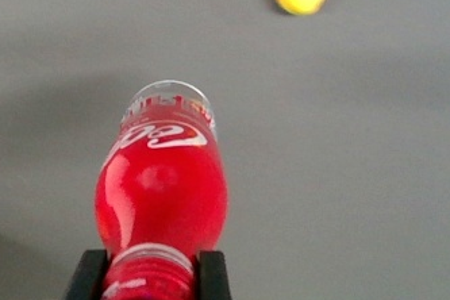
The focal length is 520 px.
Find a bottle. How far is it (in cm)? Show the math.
Pixel: (161, 175)
Edges: (99, 231), (220, 231)
Size in the image = 220 - 99 = 121 px
Physical size: about 4.2 cm
Depth = focal length * physical size / size in the image = 520 * 4.2 / 121 = 18.0 cm
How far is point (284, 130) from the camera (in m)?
0.550
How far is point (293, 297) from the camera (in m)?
0.635
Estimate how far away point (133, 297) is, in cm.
12.5
